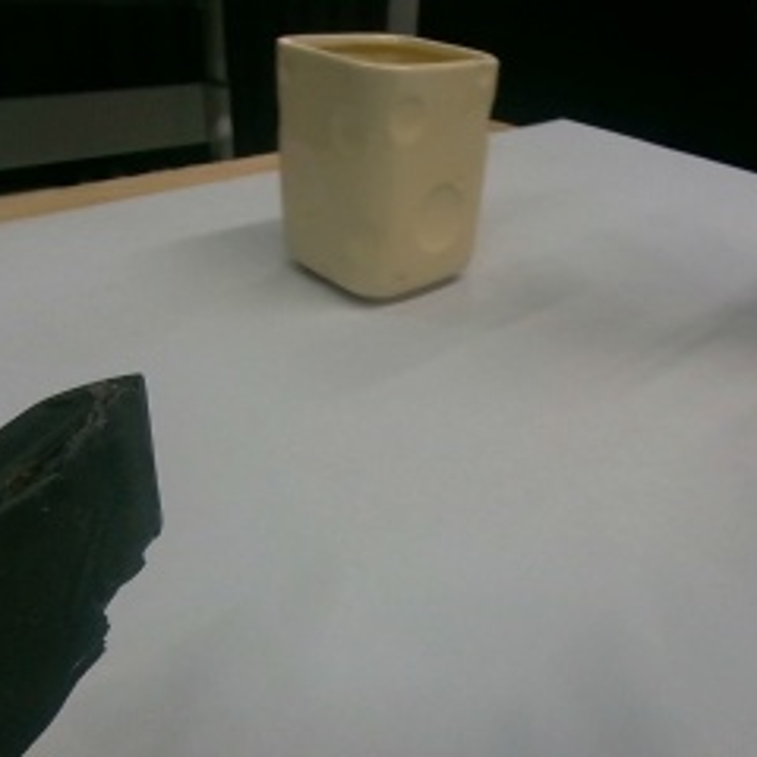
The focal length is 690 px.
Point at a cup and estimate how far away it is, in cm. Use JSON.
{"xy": [386, 93], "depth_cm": 27.8}
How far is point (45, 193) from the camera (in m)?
0.476
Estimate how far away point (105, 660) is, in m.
0.169
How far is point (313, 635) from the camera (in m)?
0.181
